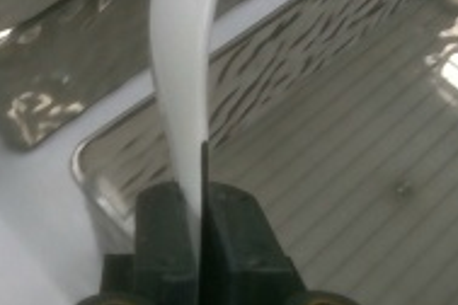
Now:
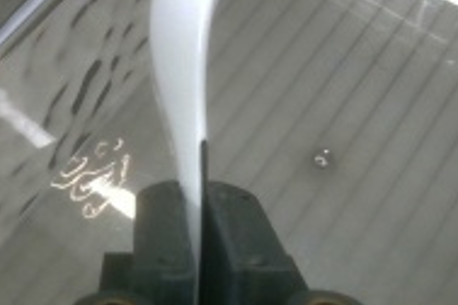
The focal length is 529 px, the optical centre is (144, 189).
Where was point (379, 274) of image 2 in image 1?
[437, 280]
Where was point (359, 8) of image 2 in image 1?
[445, 89]
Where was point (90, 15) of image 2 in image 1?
[266, 47]
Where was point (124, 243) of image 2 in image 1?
hidden
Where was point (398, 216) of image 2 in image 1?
[457, 242]
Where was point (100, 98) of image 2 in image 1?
[245, 111]
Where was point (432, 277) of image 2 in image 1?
out of view
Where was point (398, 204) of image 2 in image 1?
out of view
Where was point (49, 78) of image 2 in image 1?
[228, 83]
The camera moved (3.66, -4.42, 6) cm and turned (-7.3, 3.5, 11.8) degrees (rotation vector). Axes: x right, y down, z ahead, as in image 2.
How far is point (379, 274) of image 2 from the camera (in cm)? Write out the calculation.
Same point in image 1: (437, 280)
Lens distortion: small
Without the rotation = (437, 280) rotated by (7.3, -3.5, -11.8) degrees = (400, 154)
Parallax in y = 154 - 274 = -120 px
Pixels from centre = 154 - 189 = -35 px
Depth = (focal length * move down - pixels from centre * move ahead) / parallax = (529 * (-4.42) - (-35) * 6) / (-120) = (-2338.18 - (-210)) / (-120) = -2128.18 / (-120) = 17.7 cm
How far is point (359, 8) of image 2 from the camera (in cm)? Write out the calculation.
Same point in image 1: (445, 89)
Lens distortion: small
Without the rotation = (445, 89) rotated by (7.3, -3.5, -11.8) degrees = (381, -36)
Parallax in y = -36 - 8 = -44 px
Pixels from centre = -36 - 189 = -225 px
Depth = (focal length * move down - pixels from centre * move ahead) / parallax = (529 * (-4.42) - (-225) * 6) / (-44) = (-2338.18 - (-1350)) / (-44) = -988.18 / (-44) = 22.5 cm
